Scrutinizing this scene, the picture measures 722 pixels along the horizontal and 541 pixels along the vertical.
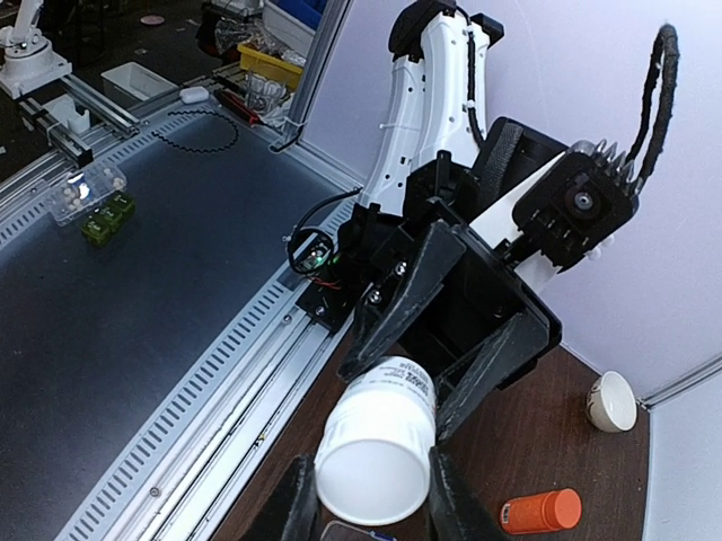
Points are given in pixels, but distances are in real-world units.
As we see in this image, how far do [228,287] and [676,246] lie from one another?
724 millimetres

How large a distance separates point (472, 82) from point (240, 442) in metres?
0.446

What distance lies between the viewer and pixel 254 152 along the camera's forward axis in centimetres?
65.3

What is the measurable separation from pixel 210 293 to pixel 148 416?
0.179 metres

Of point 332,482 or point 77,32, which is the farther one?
point 77,32

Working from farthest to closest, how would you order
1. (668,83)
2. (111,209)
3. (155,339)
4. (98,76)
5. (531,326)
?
1. (98,76)
2. (111,209)
3. (155,339)
4. (531,326)
5. (668,83)

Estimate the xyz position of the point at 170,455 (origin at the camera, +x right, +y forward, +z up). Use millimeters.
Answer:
(-210, 340, -202)

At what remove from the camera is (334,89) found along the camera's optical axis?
2.027ft

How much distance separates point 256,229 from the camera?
560mm

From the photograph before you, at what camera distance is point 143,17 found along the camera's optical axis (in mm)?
2336

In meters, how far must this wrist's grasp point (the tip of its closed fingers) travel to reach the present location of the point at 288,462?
0.351

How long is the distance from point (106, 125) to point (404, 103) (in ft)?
1.791

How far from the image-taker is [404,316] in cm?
13.5

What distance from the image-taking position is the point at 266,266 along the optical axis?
0.529 metres

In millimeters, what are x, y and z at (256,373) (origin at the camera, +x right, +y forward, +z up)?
(-132, 436, -127)

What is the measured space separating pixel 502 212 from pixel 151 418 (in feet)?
1.309

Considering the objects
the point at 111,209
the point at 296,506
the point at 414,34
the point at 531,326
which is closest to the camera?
the point at 296,506

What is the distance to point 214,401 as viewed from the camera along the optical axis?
39.6 centimetres

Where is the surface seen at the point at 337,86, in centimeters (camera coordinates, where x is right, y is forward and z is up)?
(-5.0, 61.2, 31.4)

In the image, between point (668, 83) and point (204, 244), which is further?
point (204, 244)

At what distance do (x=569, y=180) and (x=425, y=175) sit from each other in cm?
19.7

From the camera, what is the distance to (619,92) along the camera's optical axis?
1.401 ft

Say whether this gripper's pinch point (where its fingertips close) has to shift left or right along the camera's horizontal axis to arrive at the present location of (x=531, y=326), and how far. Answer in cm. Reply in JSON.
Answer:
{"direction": "right", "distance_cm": 7.1}

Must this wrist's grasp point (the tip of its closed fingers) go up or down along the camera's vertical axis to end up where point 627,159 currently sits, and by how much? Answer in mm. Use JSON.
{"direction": "up", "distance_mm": 97}

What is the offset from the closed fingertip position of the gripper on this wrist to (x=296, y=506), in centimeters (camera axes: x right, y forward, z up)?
(-1.6, -2.4, 0.5)

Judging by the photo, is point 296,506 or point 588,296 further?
point 588,296

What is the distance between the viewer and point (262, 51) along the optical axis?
2.494ft
